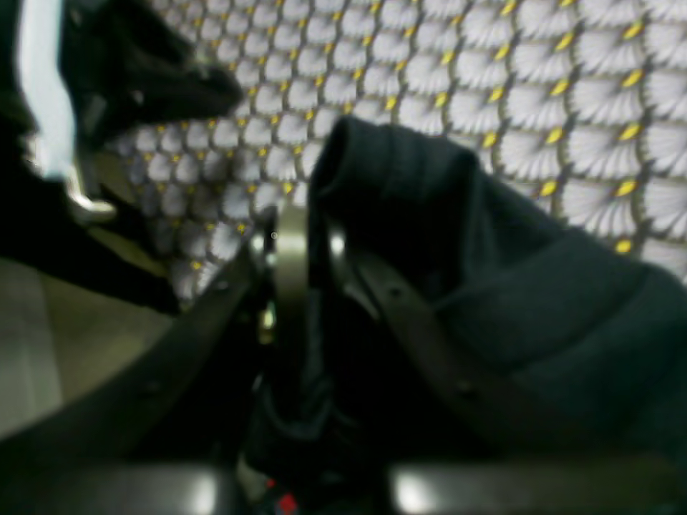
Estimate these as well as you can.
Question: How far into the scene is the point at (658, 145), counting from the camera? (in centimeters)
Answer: That's 17.4cm.

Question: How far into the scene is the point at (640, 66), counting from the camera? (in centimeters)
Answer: That's 18.4cm.

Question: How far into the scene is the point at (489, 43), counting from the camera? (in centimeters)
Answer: That's 21.4cm.

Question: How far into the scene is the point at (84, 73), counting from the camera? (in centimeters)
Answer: That's 14.6cm.

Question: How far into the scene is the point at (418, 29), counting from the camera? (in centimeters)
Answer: That's 23.2cm.

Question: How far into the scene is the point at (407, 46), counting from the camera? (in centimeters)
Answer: That's 23.2cm.

